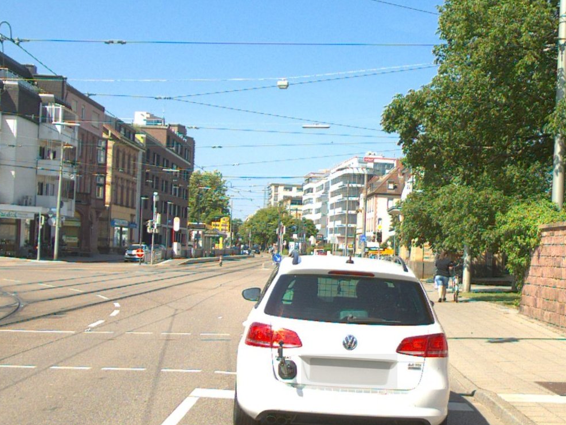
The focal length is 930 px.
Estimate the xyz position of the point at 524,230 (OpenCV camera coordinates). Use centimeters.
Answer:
(553, 38, 2084)

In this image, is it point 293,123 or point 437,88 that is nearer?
point 437,88

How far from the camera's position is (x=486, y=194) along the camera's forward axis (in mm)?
37213

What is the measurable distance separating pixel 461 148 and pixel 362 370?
22.2 metres

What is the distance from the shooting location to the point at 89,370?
11.1m

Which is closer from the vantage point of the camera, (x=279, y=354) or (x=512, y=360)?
(x=279, y=354)

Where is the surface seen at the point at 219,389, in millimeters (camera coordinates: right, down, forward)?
(-657, 1769, 9753)

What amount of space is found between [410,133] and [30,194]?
2090 inches

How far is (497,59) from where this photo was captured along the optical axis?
2348cm

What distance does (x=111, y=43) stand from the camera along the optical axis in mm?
20359

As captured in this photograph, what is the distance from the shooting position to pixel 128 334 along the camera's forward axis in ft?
51.5

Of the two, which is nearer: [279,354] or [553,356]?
[279,354]

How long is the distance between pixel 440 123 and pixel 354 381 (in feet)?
64.8

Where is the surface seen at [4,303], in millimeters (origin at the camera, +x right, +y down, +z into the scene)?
(-6755, 2111, 22993)

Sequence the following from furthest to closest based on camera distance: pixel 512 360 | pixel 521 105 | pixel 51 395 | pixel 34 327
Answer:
1. pixel 521 105
2. pixel 34 327
3. pixel 512 360
4. pixel 51 395

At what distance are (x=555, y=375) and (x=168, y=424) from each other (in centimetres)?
572

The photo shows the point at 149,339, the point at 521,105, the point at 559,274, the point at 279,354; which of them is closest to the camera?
the point at 279,354

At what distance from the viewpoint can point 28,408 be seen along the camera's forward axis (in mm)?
8690

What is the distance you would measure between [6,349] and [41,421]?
5.88m

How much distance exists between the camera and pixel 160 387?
986 cm

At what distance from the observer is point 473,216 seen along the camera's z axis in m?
37.9

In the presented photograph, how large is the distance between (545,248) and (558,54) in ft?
19.6

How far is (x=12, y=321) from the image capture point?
18.1 metres
